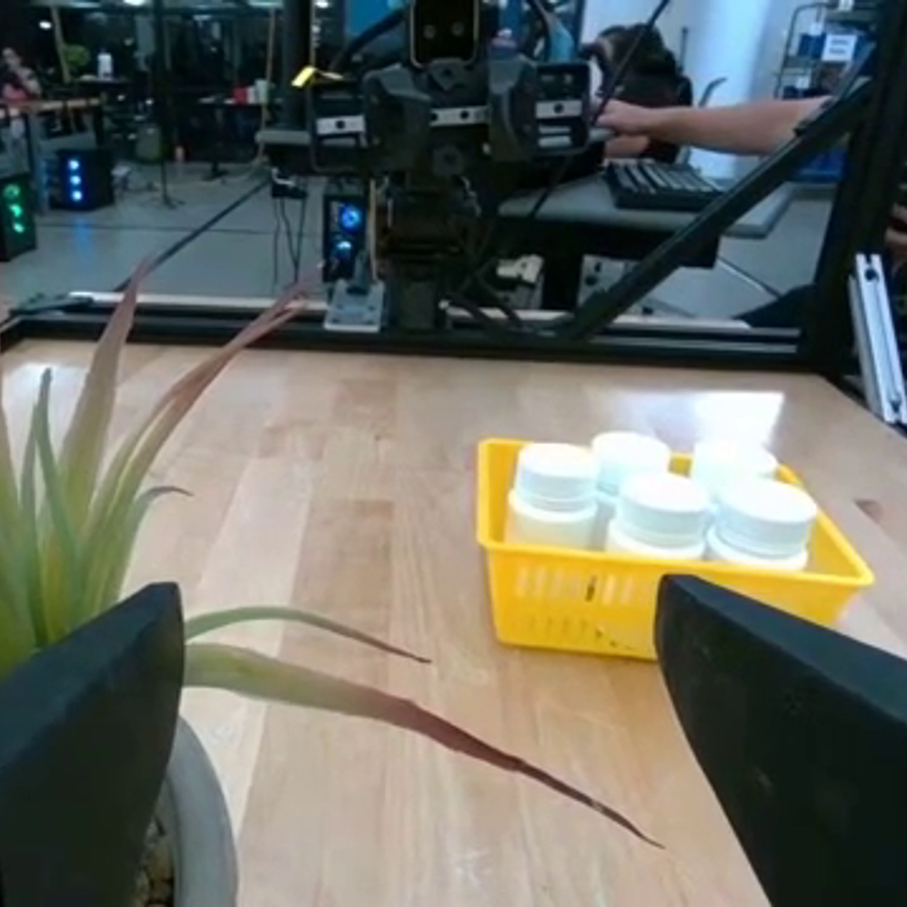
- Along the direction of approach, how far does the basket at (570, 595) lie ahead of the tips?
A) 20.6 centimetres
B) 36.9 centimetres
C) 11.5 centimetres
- A)
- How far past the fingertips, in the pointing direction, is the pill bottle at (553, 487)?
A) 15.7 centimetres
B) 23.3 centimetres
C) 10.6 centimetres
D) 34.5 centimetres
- B)
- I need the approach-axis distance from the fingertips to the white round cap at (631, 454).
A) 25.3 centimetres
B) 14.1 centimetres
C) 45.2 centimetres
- A)
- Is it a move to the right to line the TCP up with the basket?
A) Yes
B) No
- A)
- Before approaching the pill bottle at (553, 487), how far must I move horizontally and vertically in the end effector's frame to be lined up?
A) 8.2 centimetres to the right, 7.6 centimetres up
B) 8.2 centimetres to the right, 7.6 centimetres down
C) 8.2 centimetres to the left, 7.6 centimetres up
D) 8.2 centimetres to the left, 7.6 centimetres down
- B)
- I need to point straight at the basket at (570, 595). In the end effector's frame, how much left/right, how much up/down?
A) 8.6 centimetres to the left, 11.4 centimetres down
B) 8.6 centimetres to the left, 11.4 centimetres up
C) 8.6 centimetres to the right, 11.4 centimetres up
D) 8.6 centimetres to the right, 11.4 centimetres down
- D)
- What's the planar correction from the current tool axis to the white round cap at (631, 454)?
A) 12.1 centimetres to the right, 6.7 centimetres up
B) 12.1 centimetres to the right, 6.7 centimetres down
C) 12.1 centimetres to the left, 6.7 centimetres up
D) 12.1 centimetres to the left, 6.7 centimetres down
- B)
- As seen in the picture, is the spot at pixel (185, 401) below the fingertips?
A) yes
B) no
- B)
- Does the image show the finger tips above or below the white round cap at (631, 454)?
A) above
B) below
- B)
